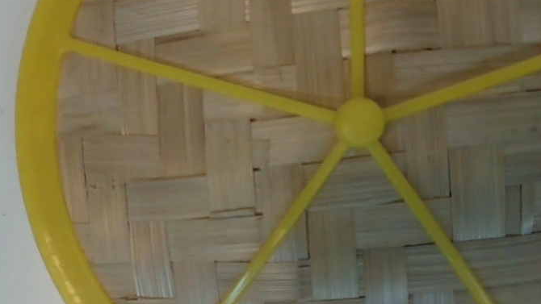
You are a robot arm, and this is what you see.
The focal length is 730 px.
In camera coordinates, the spot at x=296, y=48 has a depth of 0.221 metres.
Measured in 3D, the distance from the spot at x=294, y=88 to the spot at x=383, y=288 is 0.066 metres.
Along the camera's viewing axis, the spot at x=383, y=288 is 0.220 metres out.
The actual distance between the spot at x=394, y=115 and the spot at x=391, y=74 is close to 0.012 metres.
